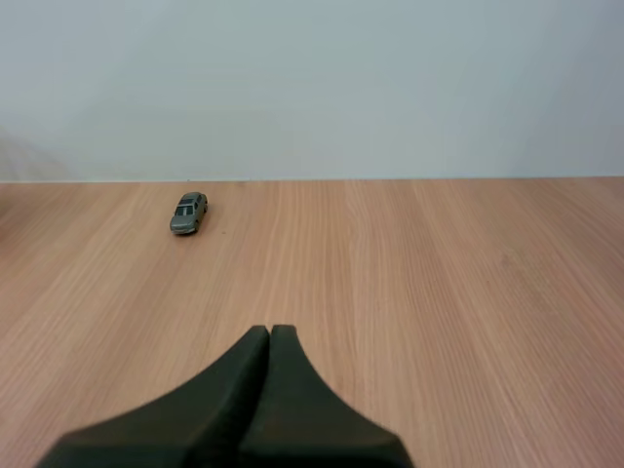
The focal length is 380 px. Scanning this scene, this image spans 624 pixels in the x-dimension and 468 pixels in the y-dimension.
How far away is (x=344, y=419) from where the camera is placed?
6.1 cm

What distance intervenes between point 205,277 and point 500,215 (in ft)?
1.02

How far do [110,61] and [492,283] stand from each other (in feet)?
1.48

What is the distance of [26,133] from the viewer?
46.1 cm

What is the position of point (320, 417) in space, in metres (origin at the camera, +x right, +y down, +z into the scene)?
(0.001, 0.029, 0.061)

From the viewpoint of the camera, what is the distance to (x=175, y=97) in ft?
1.41

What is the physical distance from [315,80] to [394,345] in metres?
0.30

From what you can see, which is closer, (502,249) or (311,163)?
(502,249)

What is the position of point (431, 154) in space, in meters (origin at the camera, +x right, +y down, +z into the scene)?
(0.144, -0.103, 0.465)

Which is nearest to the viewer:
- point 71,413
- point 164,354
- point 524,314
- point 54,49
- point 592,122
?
point 71,413

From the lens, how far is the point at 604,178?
0.47m

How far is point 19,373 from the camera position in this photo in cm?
25.7

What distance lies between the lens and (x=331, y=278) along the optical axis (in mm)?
331

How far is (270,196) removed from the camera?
45.4cm

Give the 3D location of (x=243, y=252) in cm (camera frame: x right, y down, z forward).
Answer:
(-6.9, 1.4, 36.5)

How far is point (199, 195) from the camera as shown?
41.7 centimetres

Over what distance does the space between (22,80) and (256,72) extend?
26.7cm

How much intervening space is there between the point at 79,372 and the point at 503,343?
29.8cm

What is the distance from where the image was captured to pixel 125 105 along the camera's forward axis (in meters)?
0.44

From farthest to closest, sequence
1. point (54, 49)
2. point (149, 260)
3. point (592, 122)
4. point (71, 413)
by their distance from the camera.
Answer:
point (592, 122) > point (54, 49) > point (149, 260) > point (71, 413)

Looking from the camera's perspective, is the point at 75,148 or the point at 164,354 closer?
the point at 164,354

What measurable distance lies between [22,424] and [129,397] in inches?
2.38

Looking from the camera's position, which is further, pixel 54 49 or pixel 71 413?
pixel 54 49
